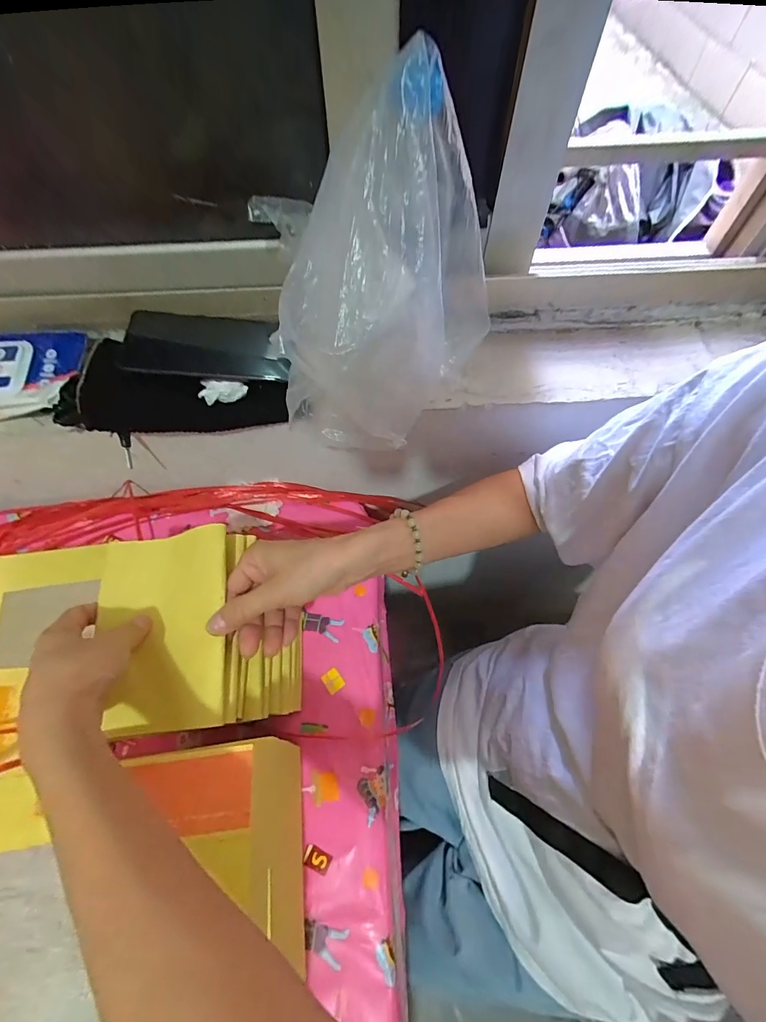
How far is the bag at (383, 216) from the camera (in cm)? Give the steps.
Edges: (430, 36), (290, 422)
Physical size ~ 28.5 cm
Apparent size = sqrt((430 - 290)**2 + (422 - 36)**2) = 411 px
Focal length ~ 410 px
Depth = focal length * physical size / apparent size = 410 * 28.5 / 411 = 28.4 cm
